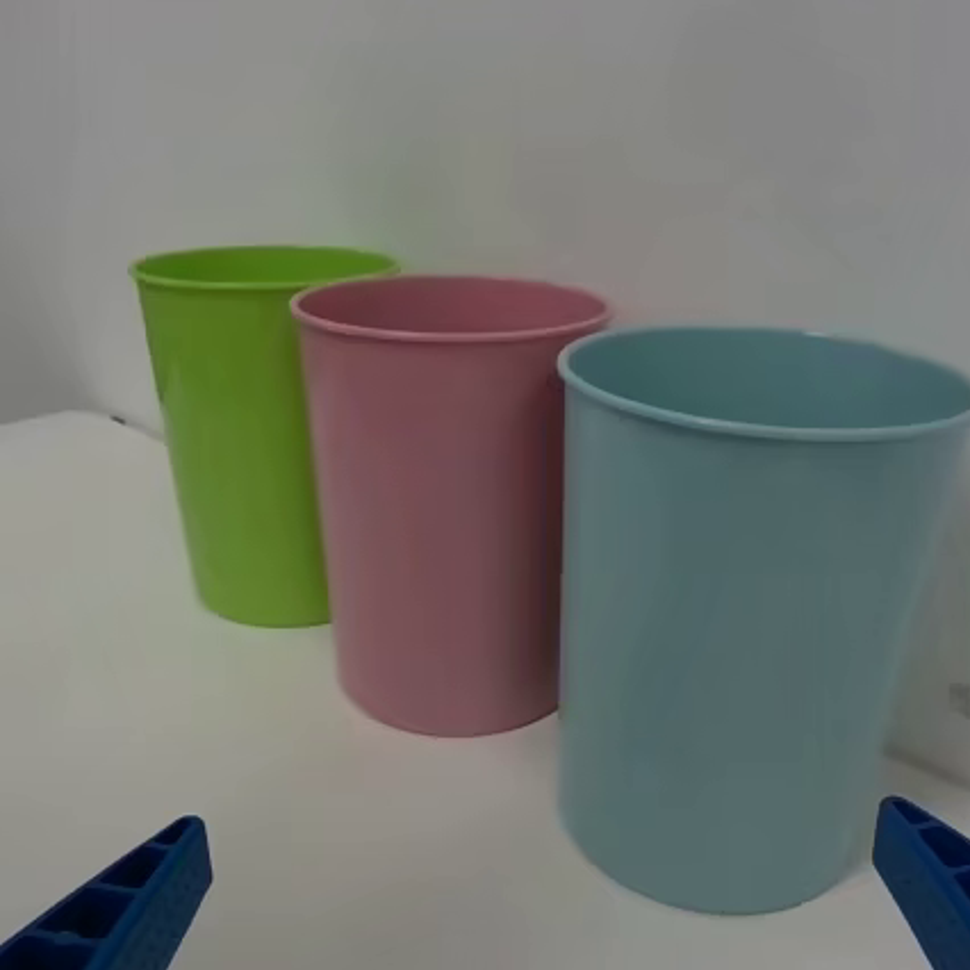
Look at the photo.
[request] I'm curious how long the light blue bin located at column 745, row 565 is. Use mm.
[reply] Around 262 mm long.
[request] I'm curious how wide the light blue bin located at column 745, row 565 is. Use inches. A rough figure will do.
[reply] It's about 5 in across.
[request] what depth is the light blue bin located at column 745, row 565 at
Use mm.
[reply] Approximately 313 mm.
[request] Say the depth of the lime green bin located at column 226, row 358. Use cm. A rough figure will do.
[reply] Roughly 51 cm from the viewpoint.
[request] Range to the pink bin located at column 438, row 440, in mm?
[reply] Approximately 415 mm.
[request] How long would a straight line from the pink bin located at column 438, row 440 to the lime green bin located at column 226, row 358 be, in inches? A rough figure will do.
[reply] ~7 in
